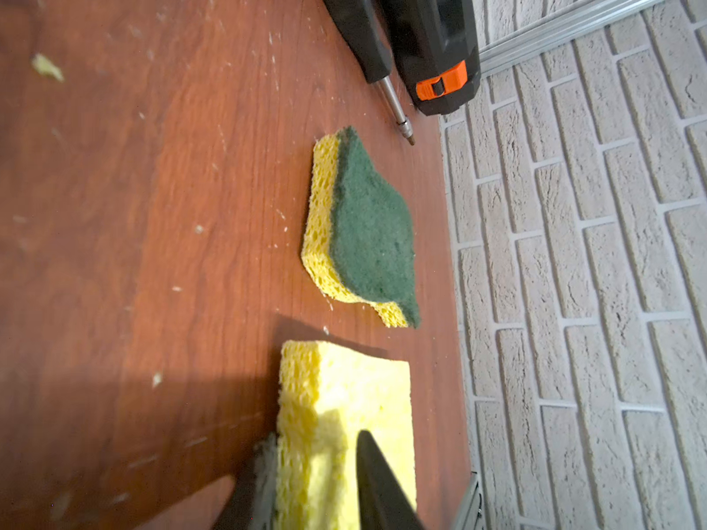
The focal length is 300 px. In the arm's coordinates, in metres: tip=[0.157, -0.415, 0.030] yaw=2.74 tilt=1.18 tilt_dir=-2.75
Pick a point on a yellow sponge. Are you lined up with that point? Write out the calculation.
Yellow sponge: pixel (350, 390)
Going straight down, the gripper lands at: (319, 442)
Error right in the image ≈ 0.006 m
Error up in the image ≈ 0.014 m
Image right, in the arm's axes = (cos(yaw), sin(yaw)) = (cos(2.74), sin(2.74)) = (-0.920, 0.391)
Image up, in the arm's axes = (-sin(yaw), cos(yaw)) = (-0.391, -0.920)
Move = error right * image right + error up * image up = 0.006 * (-0.920, 0.391) + 0.014 * (-0.391, -0.920) = (-0.011, -0.011) m
Goal = tip + move = (0.157, -0.415) + (-0.011, -0.011) = (0.146, -0.426) m
Length of the move = sqrt((-0.011)^2 + (-0.011)^2) = 0.016 m
Lined up (within 0.02 m)? 0.016 < 0.02, so yes
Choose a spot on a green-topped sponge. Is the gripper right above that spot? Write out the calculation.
Green-topped sponge: pixel (369, 230)
Going straight down, the gripper lands at: (319, 442)
Error right in the image ≈ 0.039 m
Error up in the image ≈ 0.080 m
Image right, in the arm's axes = (cos(yaw), sin(yaw)) = (cos(2.74), sin(2.74)) = (-0.920, 0.391)
Image up, in the arm's axes = (-sin(yaw), cos(yaw)) = (-0.391, -0.920)
Move = error right * image right + error up * image up = 0.039 * (-0.920, 0.391) + 0.080 * (-0.391, -0.920) = (-0.067, -0.058) m
Goal = tip + move = (0.157, -0.415) + (-0.067, -0.058) = (0.090, -0.473) m
Length of the move = sqrt((-0.067)^2 + (-0.058)^2) = 0.089 m
Lined up (within 0.02 m)? 0.089 >= 0.02, so no
